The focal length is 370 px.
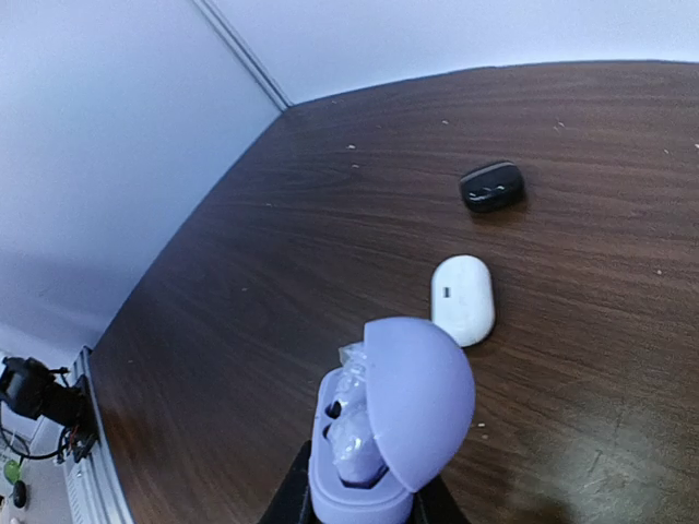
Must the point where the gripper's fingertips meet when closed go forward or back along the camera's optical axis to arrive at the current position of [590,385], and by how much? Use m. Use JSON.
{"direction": "forward", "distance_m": 0.078}

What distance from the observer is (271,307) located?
36.3 cm

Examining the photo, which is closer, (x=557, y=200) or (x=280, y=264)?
(x=557, y=200)

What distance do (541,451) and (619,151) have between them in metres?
0.25

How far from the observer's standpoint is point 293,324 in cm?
33.0

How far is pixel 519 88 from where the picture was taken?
0.38 metres

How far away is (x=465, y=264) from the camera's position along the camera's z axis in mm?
242

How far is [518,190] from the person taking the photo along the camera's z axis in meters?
0.27

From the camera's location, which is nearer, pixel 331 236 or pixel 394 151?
pixel 331 236

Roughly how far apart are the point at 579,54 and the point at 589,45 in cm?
1.9

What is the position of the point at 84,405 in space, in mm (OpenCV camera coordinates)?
(-432, 233, 451)

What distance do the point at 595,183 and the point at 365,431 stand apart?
278 millimetres

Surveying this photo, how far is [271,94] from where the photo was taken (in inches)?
32.22

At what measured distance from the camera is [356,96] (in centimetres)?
61.1

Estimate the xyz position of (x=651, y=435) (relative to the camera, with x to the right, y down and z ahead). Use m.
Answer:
(0.153, 0.091, 0.133)

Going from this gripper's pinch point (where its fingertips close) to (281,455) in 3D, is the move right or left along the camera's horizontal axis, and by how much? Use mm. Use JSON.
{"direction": "left", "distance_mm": 57}

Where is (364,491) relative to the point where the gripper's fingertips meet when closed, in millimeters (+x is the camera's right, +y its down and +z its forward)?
(0, -13, -34)

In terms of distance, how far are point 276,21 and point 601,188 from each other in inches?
26.10

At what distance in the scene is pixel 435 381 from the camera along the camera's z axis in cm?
6.6

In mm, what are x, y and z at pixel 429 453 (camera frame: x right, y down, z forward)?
(13, 34, 59)

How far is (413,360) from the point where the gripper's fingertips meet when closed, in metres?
0.04

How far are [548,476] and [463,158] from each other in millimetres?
291

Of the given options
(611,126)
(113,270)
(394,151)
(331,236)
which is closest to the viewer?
(611,126)

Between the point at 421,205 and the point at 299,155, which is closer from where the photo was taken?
the point at 421,205

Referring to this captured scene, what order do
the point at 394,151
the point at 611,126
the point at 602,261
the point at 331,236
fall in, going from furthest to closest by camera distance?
the point at 394,151, the point at 331,236, the point at 611,126, the point at 602,261

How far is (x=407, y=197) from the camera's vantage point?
0.36 m

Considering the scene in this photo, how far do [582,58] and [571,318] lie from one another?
1.224 feet
